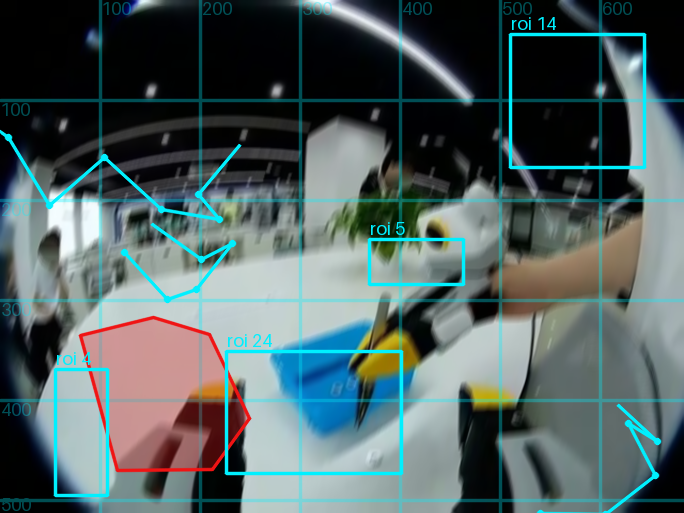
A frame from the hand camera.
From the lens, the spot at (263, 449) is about 0.17 m away.
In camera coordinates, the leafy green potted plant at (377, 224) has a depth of 0.74 m.
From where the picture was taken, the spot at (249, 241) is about 2.38 m away.
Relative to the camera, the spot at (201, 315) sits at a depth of 0.45 m.
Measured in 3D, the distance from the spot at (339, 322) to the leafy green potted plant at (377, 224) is 0.40 m.
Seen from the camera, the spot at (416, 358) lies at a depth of 0.16 m.
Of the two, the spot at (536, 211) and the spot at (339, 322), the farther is the spot at (536, 211).
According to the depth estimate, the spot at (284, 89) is 2.00 m from the camera.
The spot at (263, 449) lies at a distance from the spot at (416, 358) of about 0.19 m.
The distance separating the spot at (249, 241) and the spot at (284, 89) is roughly 1.99 m.
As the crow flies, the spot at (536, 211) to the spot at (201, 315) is 6.20 m.
